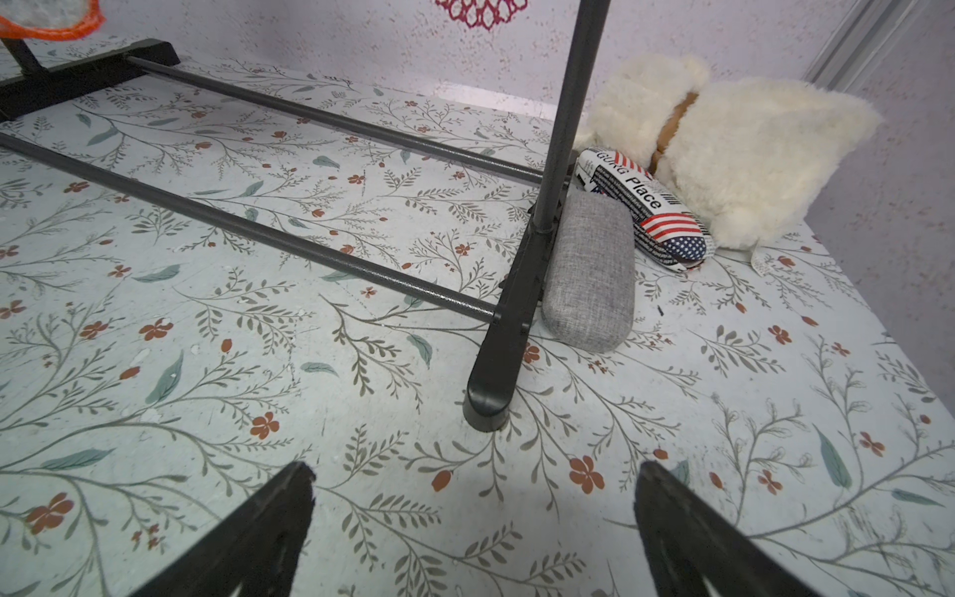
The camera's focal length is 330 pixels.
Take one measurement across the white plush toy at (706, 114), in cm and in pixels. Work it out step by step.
True size ~ 21.5 cm
Endpoints: (628, 61), (818, 191)
Size in the image = sqrt((818 - 628)**2 + (191 - 61)**2) = 230 px
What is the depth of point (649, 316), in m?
0.266
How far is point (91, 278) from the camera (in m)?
0.236
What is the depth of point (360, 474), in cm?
17.6
